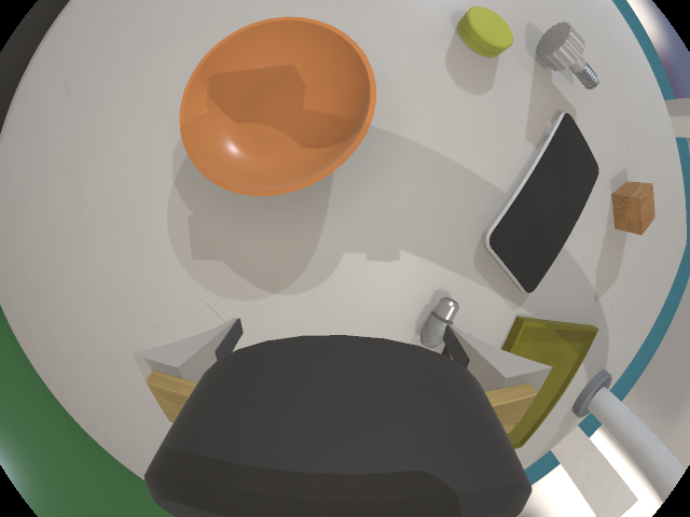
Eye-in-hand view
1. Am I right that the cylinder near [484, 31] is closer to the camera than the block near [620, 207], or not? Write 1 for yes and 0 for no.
1
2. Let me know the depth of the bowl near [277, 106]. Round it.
13 cm
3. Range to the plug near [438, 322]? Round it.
15 cm
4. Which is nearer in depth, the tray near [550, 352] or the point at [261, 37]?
The point at [261, 37]
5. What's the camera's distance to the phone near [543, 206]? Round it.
14 cm
